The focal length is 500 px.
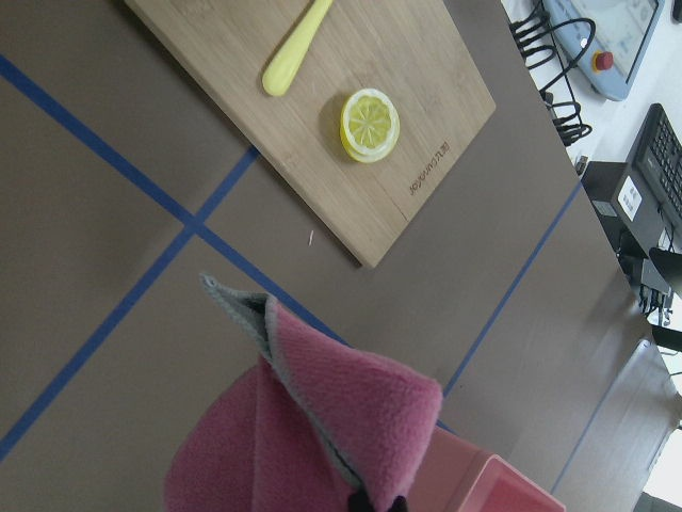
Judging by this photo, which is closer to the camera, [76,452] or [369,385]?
[369,385]

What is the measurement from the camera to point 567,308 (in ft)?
2.509

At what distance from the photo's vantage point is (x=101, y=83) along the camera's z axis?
0.341 meters

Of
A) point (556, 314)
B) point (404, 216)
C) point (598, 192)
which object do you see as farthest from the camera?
point (598, 192)

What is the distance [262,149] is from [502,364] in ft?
1.540

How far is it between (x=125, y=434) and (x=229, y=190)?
0.215 metres

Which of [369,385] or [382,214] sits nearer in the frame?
[369,385]

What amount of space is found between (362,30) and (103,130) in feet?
0.765

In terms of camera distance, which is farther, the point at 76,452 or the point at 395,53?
the point at 395,53

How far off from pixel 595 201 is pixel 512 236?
32.9 centimetres

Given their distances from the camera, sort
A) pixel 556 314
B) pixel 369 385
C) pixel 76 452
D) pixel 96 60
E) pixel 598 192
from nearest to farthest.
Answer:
1. pixel 369 385
2. pixel 96 60
3. pixel 76 452
4. pixel 556 314
5. pixel 598 192

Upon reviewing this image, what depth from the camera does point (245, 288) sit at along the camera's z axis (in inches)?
17.19

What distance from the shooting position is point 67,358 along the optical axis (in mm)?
363

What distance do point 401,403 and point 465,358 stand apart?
0.513m

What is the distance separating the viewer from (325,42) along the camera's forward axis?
16.36 inches

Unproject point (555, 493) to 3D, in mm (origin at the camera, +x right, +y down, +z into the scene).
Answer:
(377, 412, 870)

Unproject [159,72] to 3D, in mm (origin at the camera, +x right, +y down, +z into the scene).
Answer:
(-133, -136, 361)

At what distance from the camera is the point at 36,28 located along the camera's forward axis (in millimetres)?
314

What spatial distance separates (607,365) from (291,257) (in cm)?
70.7

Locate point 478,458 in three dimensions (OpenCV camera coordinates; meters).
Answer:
(0.150, 0.217, 0.541)

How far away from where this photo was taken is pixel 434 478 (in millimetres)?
554

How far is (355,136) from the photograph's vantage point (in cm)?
43.1

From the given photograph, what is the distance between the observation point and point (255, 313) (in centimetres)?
19.1
